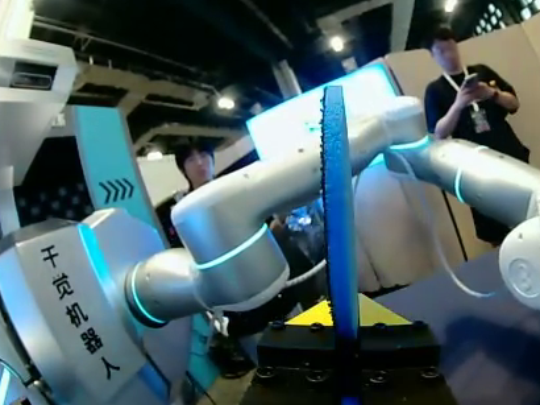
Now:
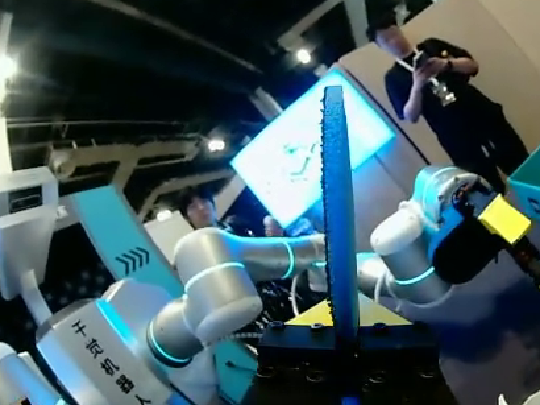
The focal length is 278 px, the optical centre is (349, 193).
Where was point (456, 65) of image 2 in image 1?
[501, 97]
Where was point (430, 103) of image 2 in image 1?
[463, 126]
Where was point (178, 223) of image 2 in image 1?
[170, 168]
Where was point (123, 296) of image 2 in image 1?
[108, 227]
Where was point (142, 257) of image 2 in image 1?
[126, 190]
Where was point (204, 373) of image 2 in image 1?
[179, 339]
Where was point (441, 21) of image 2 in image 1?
[490, 52]
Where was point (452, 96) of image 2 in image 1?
[487, 126]
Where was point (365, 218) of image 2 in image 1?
[365, 221]
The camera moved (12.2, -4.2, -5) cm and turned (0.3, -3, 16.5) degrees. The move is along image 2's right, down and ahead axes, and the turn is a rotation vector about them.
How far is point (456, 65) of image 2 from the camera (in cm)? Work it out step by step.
Same point in image 1: (501, 97)
Lens distortion: too large to triangulate
Depth by eye ~ 135.6 cm
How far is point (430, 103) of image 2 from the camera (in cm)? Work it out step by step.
Same point in image 1: (463, 126)
Lens distortion: too large to triangulate
Depth by eye ~ 149.4 cm
